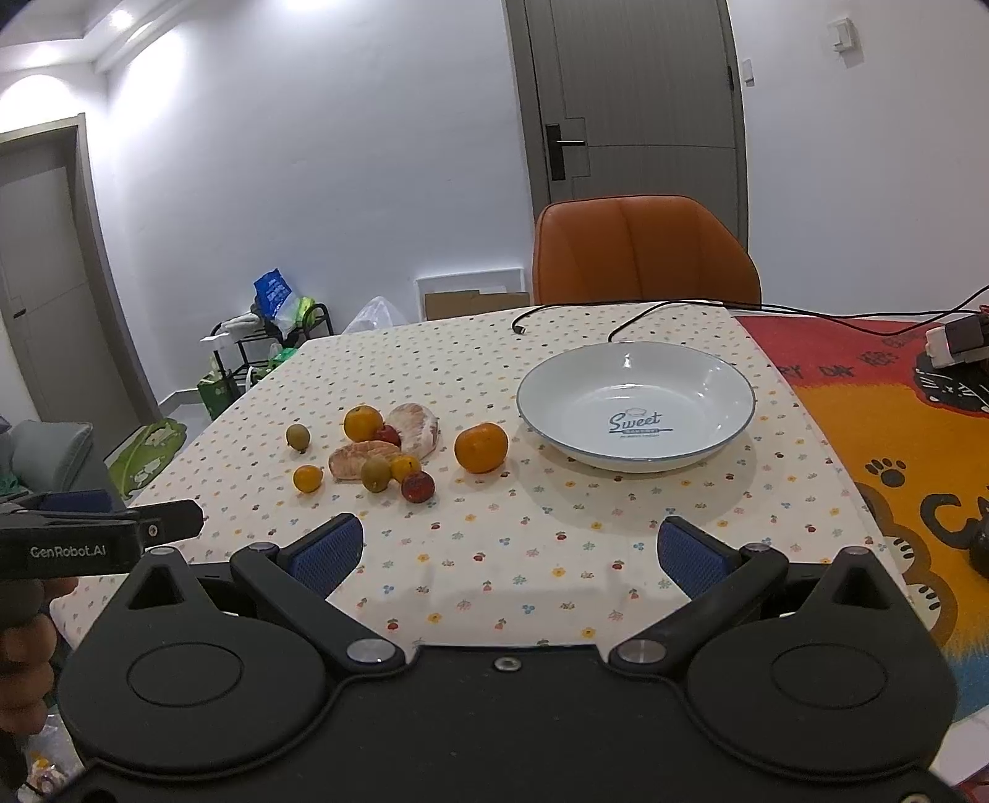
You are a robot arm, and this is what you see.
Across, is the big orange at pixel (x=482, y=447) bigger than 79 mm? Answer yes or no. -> no
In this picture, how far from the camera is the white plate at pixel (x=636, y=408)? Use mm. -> Somewhere near 417 mm.
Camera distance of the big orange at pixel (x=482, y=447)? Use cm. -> Approximately 35.9 cm.
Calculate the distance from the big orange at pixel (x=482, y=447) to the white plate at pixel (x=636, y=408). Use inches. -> Approximately 6.1 in.
